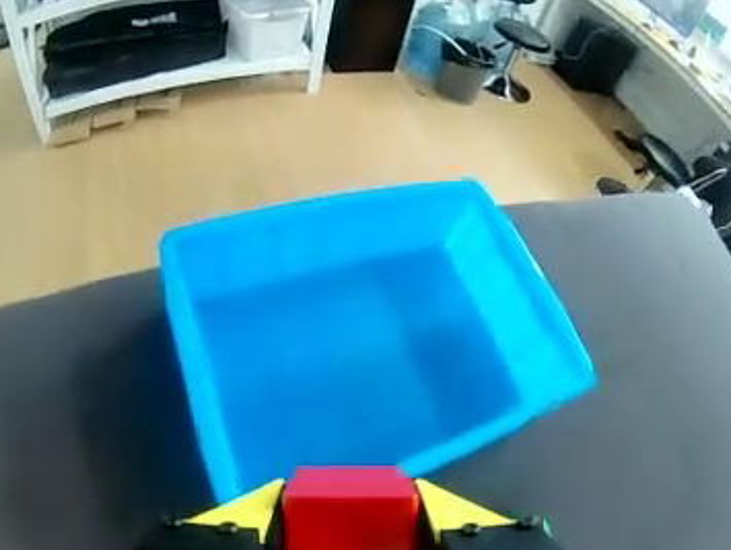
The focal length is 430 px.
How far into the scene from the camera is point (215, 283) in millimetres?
270

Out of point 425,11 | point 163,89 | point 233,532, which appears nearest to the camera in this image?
point 233,532

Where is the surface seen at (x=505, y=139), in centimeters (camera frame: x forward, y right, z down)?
(180.0, 62.1, -61.5)

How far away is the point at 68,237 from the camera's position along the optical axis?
108.1cm

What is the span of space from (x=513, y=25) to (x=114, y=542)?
235.0 cm

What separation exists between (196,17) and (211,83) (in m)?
0.314

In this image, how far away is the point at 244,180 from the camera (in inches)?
52.20

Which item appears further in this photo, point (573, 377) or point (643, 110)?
point (643, 110)

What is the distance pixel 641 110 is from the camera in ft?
7.558

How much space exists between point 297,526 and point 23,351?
10.62 inches

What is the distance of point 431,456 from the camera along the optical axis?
0.190 metres

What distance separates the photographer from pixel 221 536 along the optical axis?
7.9cm

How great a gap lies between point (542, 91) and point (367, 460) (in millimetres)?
2552

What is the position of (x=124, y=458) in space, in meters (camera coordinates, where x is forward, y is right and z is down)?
(0.218, -0.148, 0.109)

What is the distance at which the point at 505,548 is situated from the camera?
0.243 ft

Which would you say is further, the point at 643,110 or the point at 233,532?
the point at 643,110

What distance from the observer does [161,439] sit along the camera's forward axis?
0.231 metres

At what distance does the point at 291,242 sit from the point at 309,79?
1.579 meters

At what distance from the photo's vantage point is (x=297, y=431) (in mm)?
249

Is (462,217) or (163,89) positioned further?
(163,89)

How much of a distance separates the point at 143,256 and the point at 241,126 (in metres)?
0.641

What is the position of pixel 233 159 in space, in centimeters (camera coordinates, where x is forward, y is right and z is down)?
(137.0, -43.4, -39.3)

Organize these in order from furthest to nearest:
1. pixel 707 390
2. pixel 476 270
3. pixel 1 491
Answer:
pixel 707 390, pixel 476 270, pixel 1 491
